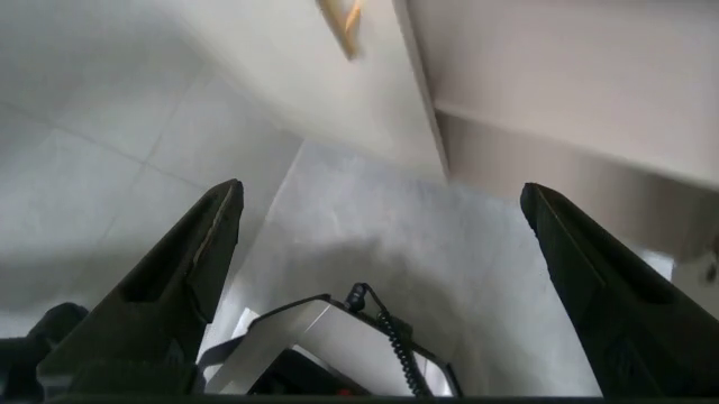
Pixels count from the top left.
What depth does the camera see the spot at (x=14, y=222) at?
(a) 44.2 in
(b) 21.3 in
b
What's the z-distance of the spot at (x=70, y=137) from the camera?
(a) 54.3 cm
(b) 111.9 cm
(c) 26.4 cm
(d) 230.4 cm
a
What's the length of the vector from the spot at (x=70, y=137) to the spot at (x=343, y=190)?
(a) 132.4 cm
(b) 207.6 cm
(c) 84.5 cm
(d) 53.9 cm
d
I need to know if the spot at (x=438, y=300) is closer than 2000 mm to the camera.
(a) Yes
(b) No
a
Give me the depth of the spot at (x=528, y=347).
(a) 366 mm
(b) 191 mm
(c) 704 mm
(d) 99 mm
c
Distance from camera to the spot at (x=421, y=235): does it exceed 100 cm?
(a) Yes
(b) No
b
